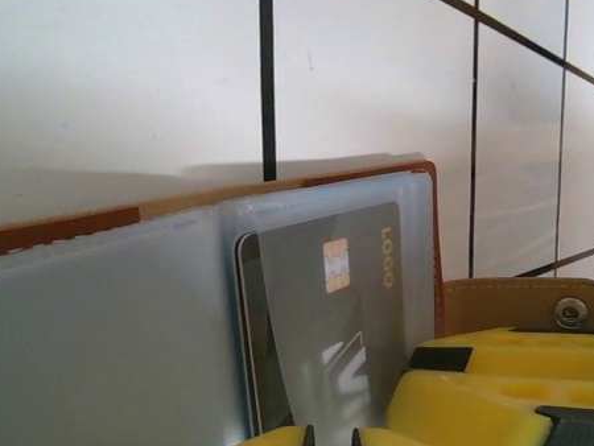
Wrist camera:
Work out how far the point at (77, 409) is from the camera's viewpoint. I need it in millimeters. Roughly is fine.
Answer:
80
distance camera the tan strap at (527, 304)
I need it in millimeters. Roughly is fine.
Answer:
159
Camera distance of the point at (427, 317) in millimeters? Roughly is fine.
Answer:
144
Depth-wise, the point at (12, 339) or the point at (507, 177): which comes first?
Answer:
point at (12, 339)
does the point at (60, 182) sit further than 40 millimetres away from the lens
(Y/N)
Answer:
Y
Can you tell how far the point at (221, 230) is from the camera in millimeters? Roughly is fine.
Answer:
98
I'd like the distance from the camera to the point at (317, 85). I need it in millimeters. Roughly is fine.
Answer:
124
